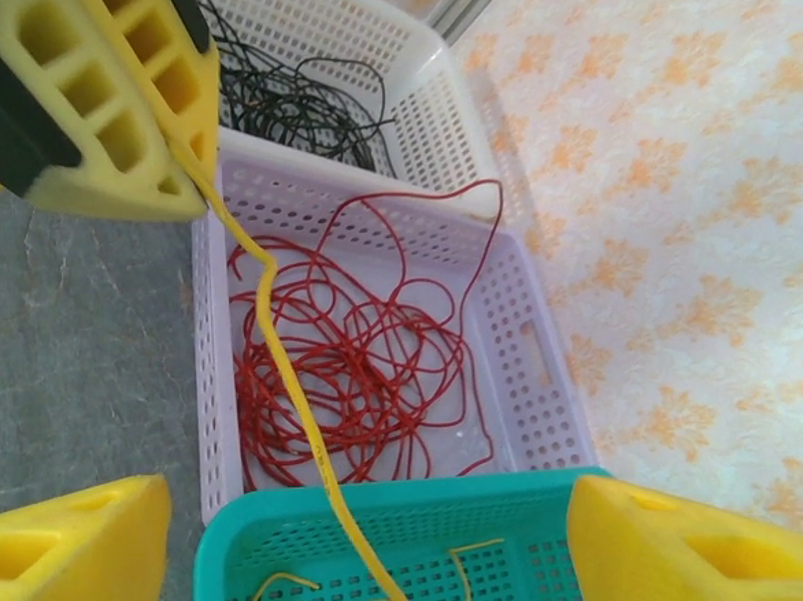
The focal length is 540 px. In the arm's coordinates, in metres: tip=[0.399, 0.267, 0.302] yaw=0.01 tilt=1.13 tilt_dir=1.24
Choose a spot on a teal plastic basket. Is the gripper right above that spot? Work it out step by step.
Teal plastic basket: at (269, 531)
Spot straight below the gripper: (71, 596)
Gap right in the picture ≈ 0.073 m
Gap up in the picture ≈ 0.029 m
Picture right, in the arm's axes = (cos(yaw), sin(yaw)) = (cos(0.01), sin(0.01)) = (1.000, 0.010)
Picture up, in the arm's axes = (-sin(yaw), cos(yaw)) = (-0.010, 1.000)
Move = gap right × picture right + gap up × picture up = 0.073 × (1.000, 0.010) + 0.029 × (-0.010, 1.000) = (0.073, 0.030) m
Goal = tip + move = (0.399, 0.267) + (0.073, 0.030) = (0.472, 0.297) m
Distance to move = √(0.073² + 0.030²) = 0.079 m
Lined up (within 0.02 m)? 0.079 ≥ 0.02, so no
